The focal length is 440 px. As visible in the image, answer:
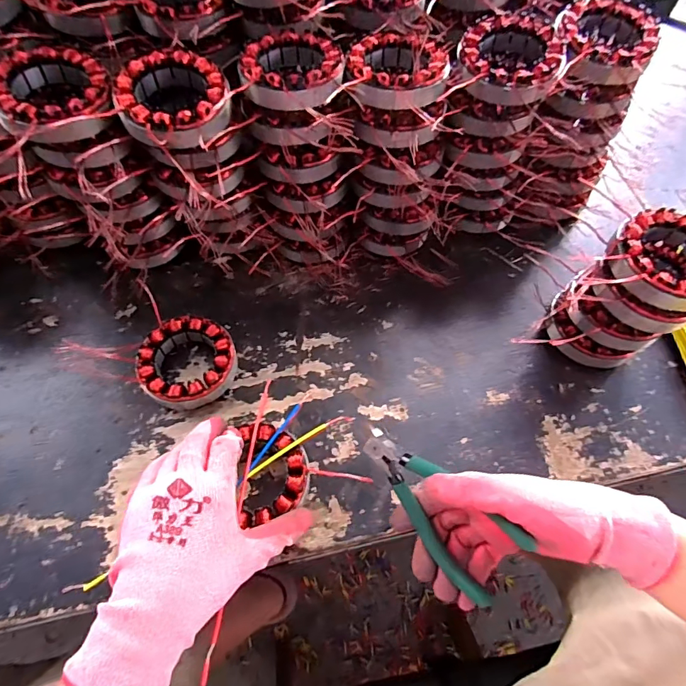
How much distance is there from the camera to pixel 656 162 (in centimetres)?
57.8

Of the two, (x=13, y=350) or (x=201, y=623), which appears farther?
(x=13, y=350)

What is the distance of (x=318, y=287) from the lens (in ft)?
1.586

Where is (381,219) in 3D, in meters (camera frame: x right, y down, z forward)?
(0.039, -0.127, 0.455)

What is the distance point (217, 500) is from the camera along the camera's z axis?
11.37 inches

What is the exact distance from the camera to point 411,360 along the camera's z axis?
0.439 metres

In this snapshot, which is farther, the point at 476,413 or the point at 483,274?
the point at 483,274

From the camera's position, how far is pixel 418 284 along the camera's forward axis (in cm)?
48.9

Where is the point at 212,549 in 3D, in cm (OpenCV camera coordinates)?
(-8.2, 12.9, 27.7)

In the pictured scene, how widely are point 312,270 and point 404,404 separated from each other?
0.596 ft

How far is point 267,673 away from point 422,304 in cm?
71.7

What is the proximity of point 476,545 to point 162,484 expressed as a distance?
234 mm

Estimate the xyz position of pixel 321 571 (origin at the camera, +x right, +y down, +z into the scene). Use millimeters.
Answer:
(-41, 432, 838)

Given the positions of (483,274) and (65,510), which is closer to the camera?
(65,510)

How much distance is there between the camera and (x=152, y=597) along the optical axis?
9.99 inches

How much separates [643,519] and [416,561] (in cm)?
15.1

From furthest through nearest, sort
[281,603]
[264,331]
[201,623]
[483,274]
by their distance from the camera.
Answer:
[281,603]
[483,274]
[264,331]
[201,623]

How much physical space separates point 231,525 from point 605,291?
351mm

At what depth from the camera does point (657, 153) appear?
0.590 meters

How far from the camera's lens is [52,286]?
1.578 ft

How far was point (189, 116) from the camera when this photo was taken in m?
0.335

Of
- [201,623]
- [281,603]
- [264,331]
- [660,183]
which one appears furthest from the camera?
[281,603]

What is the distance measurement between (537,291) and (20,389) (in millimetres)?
529
